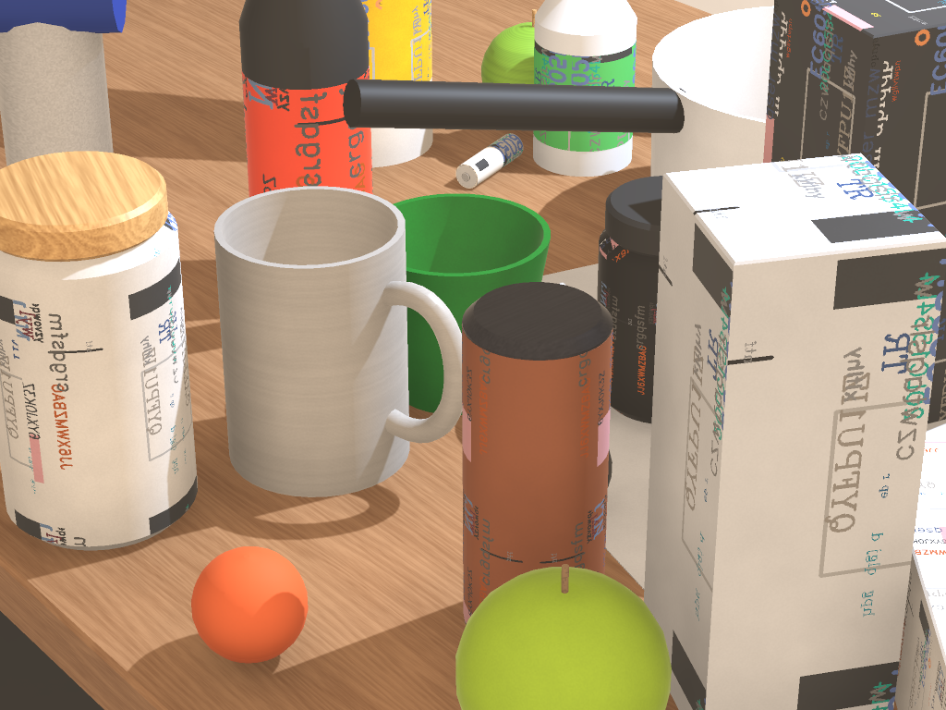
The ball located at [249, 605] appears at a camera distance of 75.7 cm.
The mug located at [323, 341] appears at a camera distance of 84.5 cm.
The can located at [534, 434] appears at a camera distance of 73.2 cm.
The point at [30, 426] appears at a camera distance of 81.6 cm.
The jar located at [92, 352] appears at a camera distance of 79.7 cm.
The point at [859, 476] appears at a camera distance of 69.2 cm.
